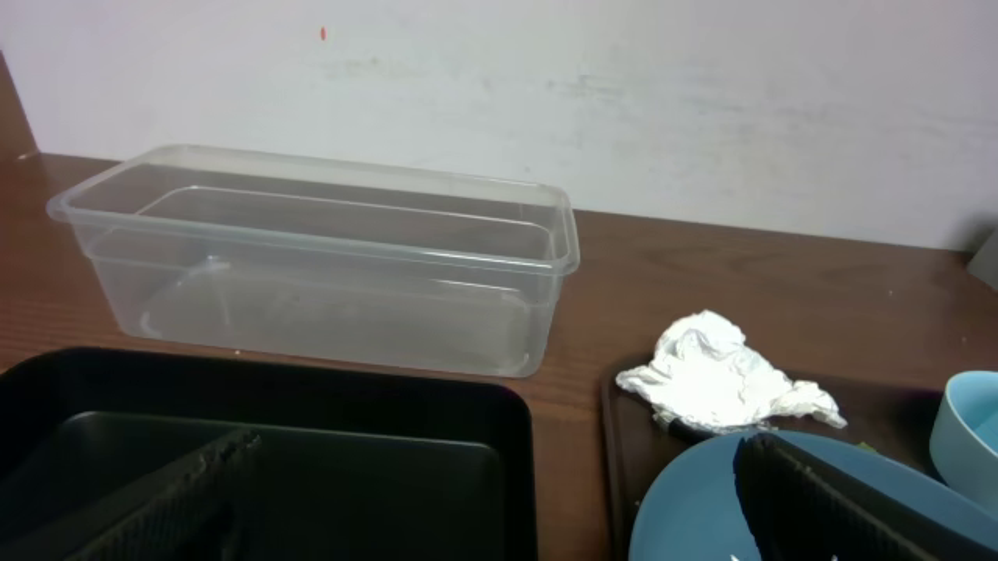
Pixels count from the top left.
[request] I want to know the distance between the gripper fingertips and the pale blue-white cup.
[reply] Estimated at 0.32 meters.
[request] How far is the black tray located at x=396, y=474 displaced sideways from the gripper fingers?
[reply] Maybe 0.06 meters left.
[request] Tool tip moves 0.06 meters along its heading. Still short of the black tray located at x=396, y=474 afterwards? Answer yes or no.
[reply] yes
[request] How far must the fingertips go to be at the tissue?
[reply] The tissue is 0.26 meters away.
